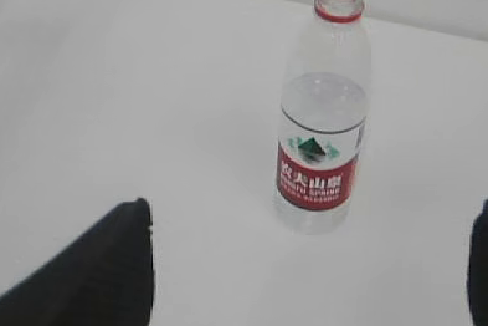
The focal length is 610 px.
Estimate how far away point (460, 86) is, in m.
0.65
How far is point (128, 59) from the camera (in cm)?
63.5
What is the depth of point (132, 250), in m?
0.10
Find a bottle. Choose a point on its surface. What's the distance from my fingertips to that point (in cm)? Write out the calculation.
Where the fingertips would meet: pixel (308, 221), depth ≈ 12.1 cm
Bottle: pixel (327, 81), depth ≈ 39.7 cm
Ahead = object depth - fingertip depth = 39.7 - 12.1 = 27.6 cm
Right of the fingertips ≈ 0.9 cm
Down from the fingertips ≈ -3.3 cm
Distance = √(ahead² + right² + down²) = √(27.6² + 0.9² + (-3.3)²) = 27.8 cm
